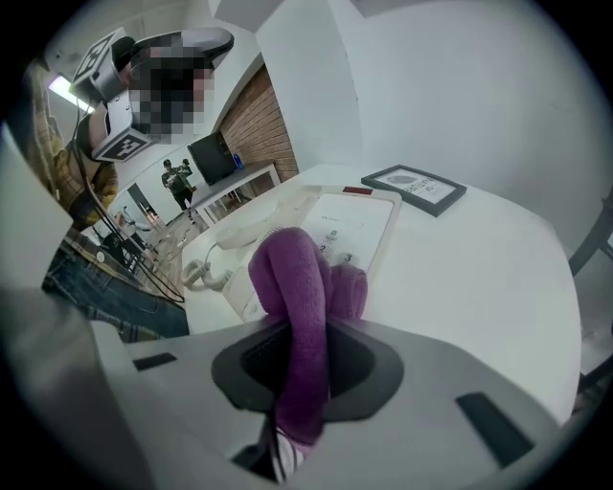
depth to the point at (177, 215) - 3725 millimeters.
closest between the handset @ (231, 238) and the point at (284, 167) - The handset @ (231, 238).
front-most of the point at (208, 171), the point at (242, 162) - The point at (208, 171).
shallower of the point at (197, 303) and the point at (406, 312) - The point at (406, 312).
